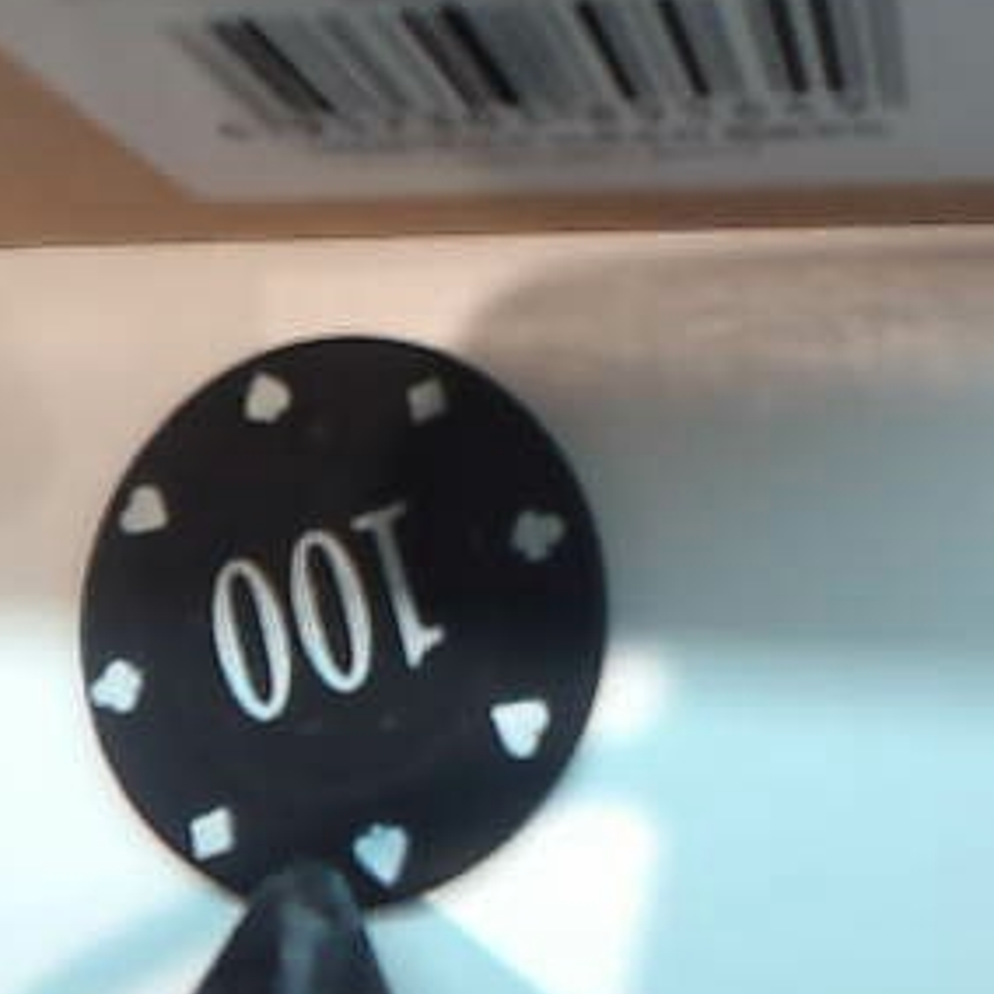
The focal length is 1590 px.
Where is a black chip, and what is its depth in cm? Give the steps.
Position in the image: (344, 593)
Edges: (343, 341), (343, 869)
Apparent span = 869 - 341 = 528 px
True span ≈ 3.7 cm
Distance = focal length · true span / apparent span = 1590 · 3.7 / 528 = 11.1 cm
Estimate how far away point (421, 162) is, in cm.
10.3
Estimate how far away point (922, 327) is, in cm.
10.6
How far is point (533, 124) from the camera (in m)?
0.096
